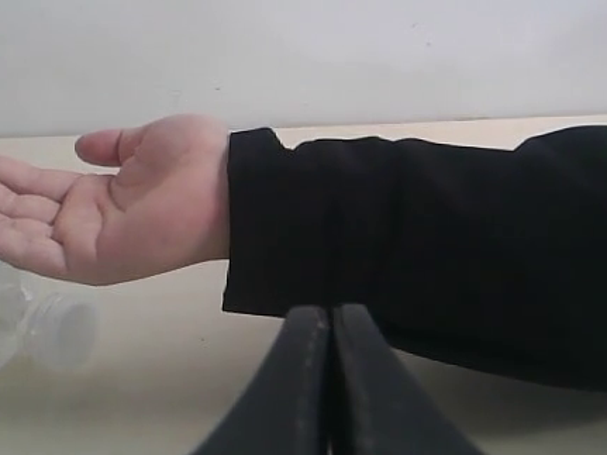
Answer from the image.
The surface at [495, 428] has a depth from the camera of 35 cm.
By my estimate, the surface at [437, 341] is 30 cm from the camera.
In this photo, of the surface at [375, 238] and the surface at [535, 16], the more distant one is the surface at [535, 16].
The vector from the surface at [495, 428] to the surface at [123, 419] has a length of 19 cm.
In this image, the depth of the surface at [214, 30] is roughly 65 cm.
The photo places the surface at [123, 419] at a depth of 38 cm.
